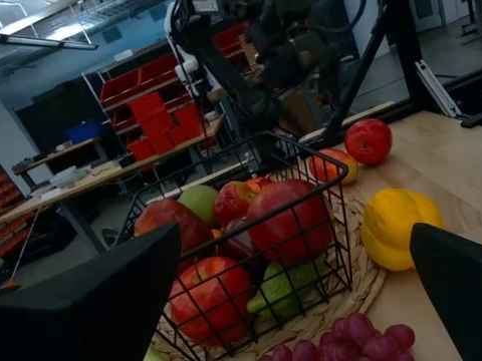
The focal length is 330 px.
1. Which way must the dark-red fruit at <402, 332> move to reach the basket at <312, 285>, left or right?
A. left
B. right
A.
2. If the gripper has to avoid the basket at <312, 285>, which way should it move vertically in the image, up or down?
A. down
B. up
B.
3. Does forward motion of 200 millimeters put the gripper's fingertips on the near side of the point level with the dark-red fruit at <402, 332>?
A. Yes
B. No
B.
